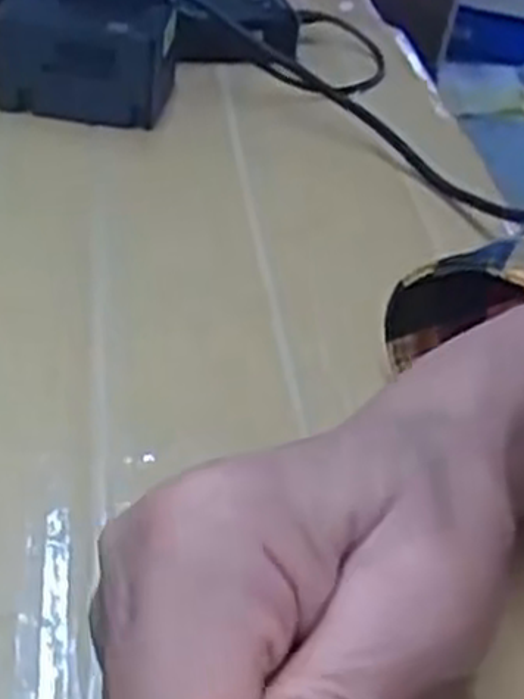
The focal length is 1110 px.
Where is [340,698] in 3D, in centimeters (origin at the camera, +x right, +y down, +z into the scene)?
(1.3, 5.8, 18.1)

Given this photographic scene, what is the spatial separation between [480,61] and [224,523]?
269.3 cm

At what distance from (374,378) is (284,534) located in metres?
0.19

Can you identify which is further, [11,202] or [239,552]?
[11,202]

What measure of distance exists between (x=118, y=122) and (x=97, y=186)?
4.5cm

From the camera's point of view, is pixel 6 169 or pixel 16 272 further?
pixel 6 169

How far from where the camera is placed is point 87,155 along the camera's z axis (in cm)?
51.7

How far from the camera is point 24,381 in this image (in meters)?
0.36

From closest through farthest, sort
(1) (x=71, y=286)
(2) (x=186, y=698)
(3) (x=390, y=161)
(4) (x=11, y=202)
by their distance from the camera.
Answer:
(2) (x=186, y=698) < (1) (x=71, y=286) < (4) (x=11, y=202) < (3) (x=390, y=161)

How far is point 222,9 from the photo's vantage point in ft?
1.99

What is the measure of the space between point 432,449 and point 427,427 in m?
0.01

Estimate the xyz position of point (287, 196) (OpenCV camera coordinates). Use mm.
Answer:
(11, -66, 498)

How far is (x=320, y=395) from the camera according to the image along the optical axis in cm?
37.2

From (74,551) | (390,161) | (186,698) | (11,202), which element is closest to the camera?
(186,698)

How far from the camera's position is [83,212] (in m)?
0.47

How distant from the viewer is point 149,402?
360 mm

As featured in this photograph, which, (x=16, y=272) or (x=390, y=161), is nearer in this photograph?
(x=16, y=272)

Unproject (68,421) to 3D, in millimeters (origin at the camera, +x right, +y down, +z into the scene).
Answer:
(-60, 22, 342)

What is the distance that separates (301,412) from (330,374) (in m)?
0.02

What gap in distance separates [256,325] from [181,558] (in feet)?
0.71

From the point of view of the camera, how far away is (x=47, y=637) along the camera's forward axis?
10.72 inches

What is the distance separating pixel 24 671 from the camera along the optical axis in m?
0.26

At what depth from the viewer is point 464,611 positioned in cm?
19.6
